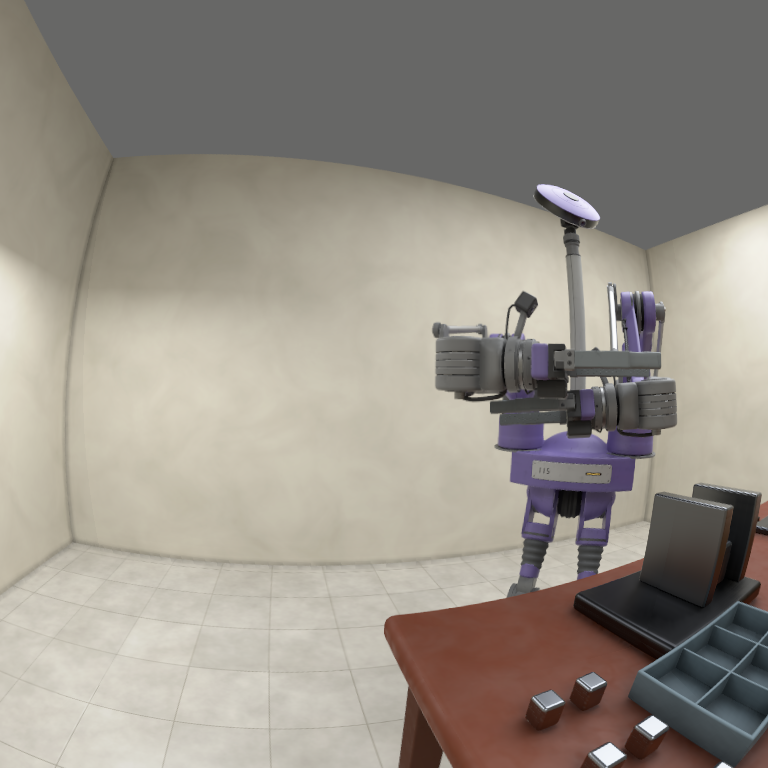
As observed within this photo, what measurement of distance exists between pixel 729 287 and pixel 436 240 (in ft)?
7.809

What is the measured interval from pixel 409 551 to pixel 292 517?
0.763m

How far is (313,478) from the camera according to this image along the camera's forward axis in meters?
2.126

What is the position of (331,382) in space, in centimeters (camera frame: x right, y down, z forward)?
(-29.9, -0.9, 217.2)

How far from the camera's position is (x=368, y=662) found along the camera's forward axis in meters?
1.199

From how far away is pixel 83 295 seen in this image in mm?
1800

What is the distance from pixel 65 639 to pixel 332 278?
2285mm

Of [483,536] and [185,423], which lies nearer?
[185,423]

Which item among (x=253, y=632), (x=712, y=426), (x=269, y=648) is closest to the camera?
(x=269, y=648)

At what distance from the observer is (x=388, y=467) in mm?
2237

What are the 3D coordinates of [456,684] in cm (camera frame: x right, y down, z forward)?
(6.9, 28.8, 28.4)

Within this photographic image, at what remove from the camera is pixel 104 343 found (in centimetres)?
183.8

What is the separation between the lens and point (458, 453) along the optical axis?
2.351 m

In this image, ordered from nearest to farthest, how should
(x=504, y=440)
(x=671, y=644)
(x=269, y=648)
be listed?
1. (x=671, y=644)
2. (x=504, y=440)
3. (x=269, y=648)

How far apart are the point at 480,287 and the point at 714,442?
88.65 inches

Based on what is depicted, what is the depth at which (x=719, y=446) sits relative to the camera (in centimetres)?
214.2

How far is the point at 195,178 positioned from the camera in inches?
78.36

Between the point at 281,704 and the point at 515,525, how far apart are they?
1984 mm

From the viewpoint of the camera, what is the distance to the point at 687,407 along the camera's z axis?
8.182ft

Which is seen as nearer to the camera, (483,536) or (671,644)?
(671,644)

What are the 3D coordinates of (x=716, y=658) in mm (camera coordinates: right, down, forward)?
(355, 293, 220)

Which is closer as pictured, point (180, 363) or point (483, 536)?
point (180, 363)

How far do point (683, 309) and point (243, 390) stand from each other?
3457mm
